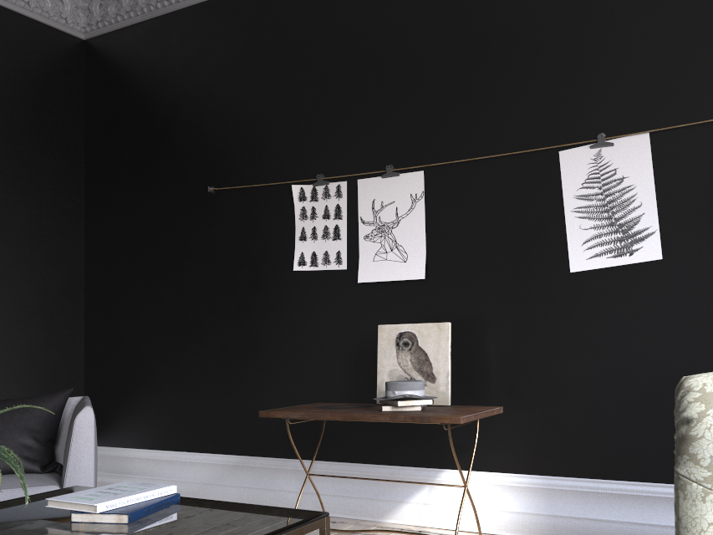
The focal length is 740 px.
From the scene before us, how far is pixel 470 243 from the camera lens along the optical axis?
421cm

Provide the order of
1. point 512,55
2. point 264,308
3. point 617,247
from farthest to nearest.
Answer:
point 264,308, point 512,55, point 617,247

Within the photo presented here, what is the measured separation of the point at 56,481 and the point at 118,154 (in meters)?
3.01

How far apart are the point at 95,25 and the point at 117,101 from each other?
0.65 m

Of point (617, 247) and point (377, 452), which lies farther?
point (377, 452)

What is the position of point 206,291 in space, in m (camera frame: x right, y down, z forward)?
(-1.04, 0.17, 5.20)

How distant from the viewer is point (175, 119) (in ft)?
18.0

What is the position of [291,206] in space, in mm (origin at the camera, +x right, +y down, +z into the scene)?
(-425, -400, 4879)

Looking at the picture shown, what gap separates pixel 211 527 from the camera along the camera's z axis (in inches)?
78.1

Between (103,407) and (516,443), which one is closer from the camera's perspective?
(516,443)

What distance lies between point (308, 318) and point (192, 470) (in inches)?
55.4

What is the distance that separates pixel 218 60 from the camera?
530 cm

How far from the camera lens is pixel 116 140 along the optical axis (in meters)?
5.78

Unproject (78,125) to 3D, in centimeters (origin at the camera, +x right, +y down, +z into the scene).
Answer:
(-218, -111, 593)

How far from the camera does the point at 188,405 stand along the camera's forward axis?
521 cm

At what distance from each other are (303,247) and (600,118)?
1.97m

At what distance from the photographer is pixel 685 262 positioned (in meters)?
3.61

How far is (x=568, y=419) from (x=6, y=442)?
110 inches

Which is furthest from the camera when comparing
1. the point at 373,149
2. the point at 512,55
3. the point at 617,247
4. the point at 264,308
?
the point at 264,308

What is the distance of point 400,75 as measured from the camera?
4.53 metres

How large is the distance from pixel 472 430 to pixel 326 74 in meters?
2.42

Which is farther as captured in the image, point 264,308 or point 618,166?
point 264,308

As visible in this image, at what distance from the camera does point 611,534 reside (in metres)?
3.64
